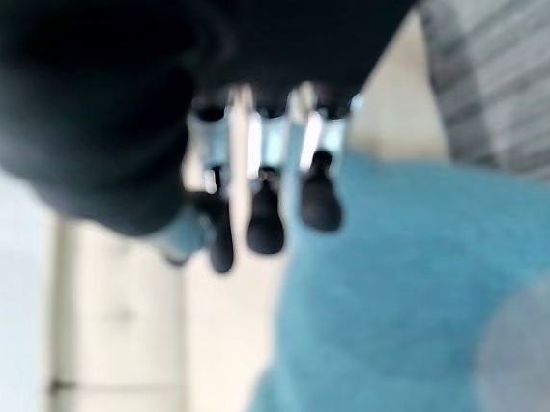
For this image, determine the depth of pixel 431,406. Round it. 17 centimeters
For this image, determine the depth of pixel 386,41. Round it. 8 centimeters
For this image, determine the depth of pixel 357,354. Round it. 19 centimeters
For this image, determine the depth of pixel 218,253. Round it. 14 centimeters
For this image, determine the depth of pixel 216,122. Round it. 13 centimeters
For this image, determine the depth of pixel 213,147. Round it. 13 centimeters
